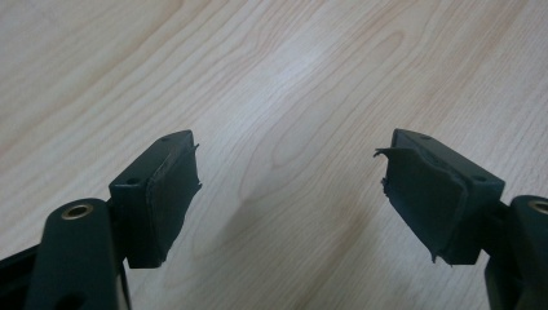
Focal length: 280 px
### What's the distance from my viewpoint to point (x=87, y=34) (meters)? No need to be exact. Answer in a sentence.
Looking through the camera, point (x=87, y=34) is about 0.18 m away.

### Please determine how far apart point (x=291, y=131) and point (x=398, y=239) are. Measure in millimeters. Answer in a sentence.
The segment joining point (x=291, y=131) and point (x=398, y=239) has a length of 67 mm.

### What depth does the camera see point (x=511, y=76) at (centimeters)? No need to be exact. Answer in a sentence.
The distance between the lens and point (x=511, y=76) is 14 cm.

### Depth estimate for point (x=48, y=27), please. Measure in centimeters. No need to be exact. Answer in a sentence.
The camera sees point (x=48, y=27) at a depth of 18 cm.

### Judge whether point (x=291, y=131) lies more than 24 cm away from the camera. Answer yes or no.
no

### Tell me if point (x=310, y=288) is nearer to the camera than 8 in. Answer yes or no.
yes

